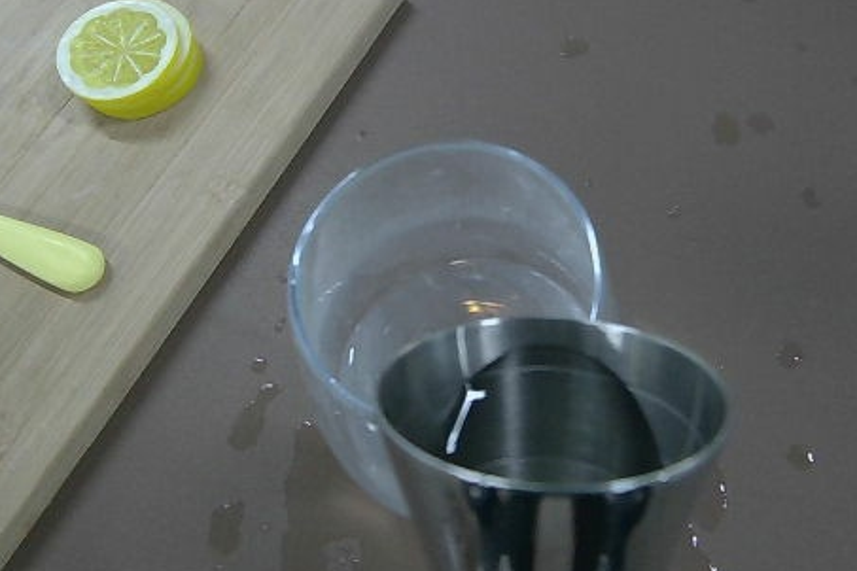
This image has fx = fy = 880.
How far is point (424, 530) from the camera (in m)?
0.150
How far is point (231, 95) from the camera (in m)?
0.418
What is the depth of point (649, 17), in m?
0.441
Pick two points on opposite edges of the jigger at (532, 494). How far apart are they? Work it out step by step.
Real size ≈ 4.8 cm
Endpoints: (403, 494), (695, 494)
Size in pixels = 695 − 403 = 292 px
